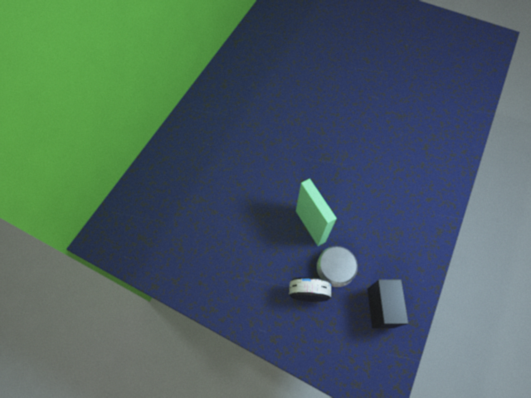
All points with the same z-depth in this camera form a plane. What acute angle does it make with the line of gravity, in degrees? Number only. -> 65
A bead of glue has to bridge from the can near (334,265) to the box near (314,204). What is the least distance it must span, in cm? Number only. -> 2.0
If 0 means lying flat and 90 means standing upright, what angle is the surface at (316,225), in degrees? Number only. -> 90
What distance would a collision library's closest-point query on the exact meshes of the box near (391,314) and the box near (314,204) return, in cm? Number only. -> 13.6
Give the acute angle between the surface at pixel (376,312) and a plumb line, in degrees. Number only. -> 0
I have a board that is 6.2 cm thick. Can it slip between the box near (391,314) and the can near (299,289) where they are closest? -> yep
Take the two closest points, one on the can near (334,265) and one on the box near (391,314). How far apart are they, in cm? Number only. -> 3.7
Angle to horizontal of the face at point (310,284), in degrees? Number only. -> 4
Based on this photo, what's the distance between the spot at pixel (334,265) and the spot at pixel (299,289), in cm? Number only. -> 10.9
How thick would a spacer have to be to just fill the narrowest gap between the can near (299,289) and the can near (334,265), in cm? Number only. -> 0.7
